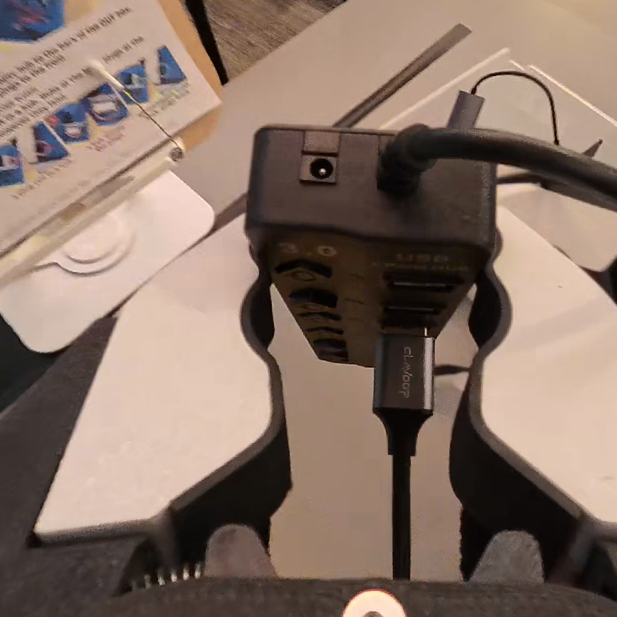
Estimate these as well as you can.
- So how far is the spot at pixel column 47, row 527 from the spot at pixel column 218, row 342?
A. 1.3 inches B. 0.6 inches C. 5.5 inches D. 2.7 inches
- A. 1.3 inches
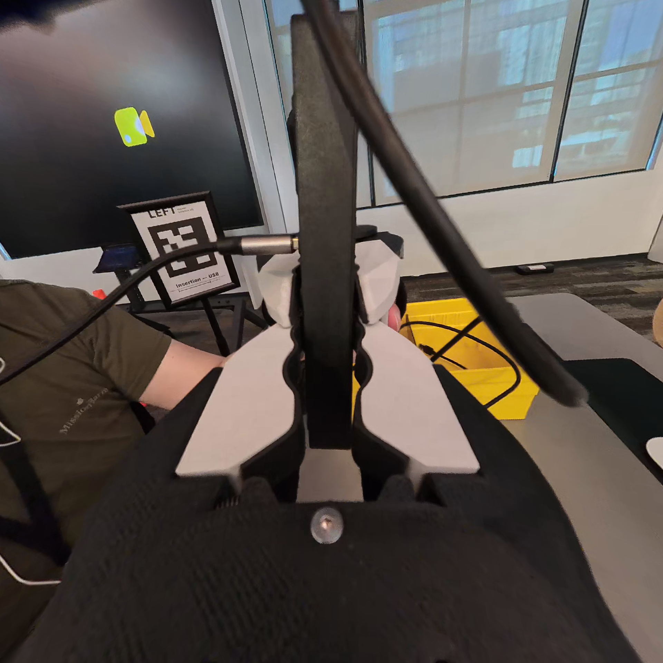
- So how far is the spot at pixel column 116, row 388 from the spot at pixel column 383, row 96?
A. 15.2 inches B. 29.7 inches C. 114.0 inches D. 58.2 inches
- C. 114.0 inches
